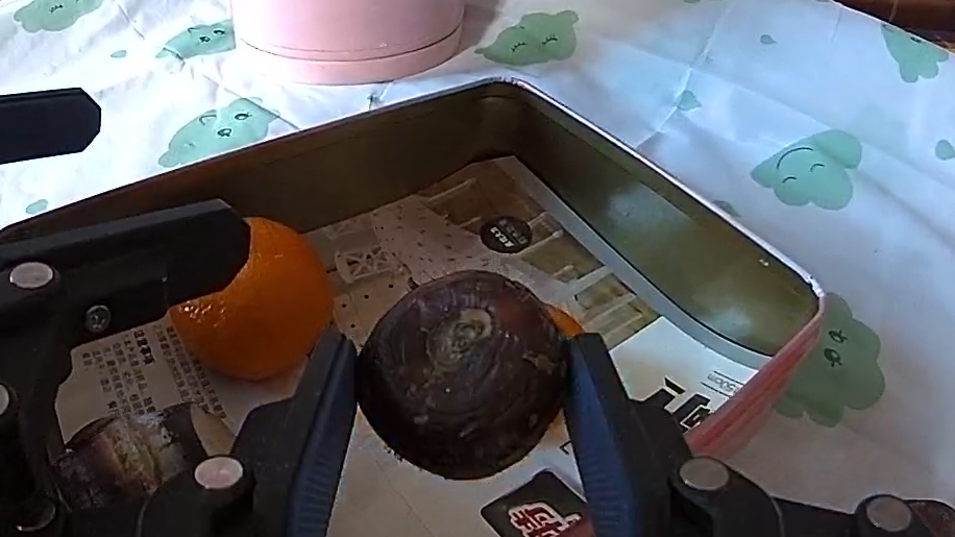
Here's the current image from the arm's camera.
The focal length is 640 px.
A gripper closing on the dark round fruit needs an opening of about 0.038 m.
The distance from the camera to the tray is 0.196 m.
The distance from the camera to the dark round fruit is 0.105 m.
